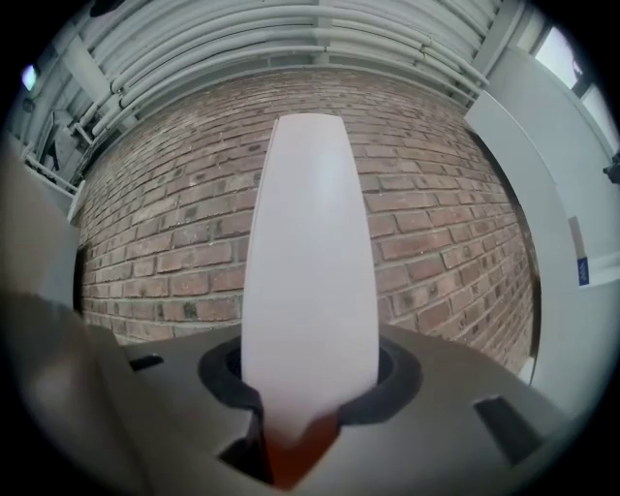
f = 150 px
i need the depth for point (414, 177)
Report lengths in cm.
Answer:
35.6cm
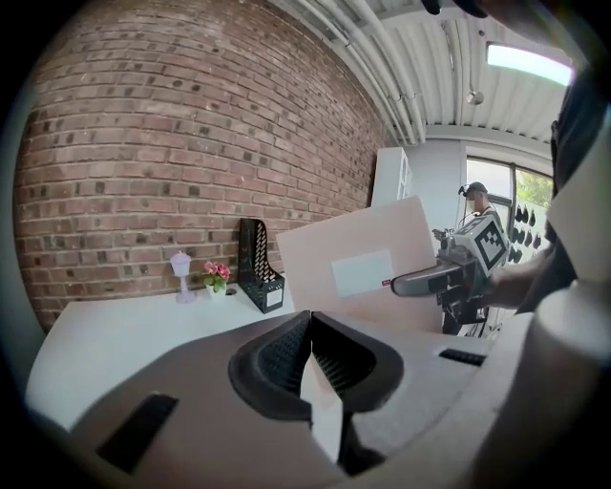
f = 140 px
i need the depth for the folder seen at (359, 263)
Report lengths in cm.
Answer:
19.1cm
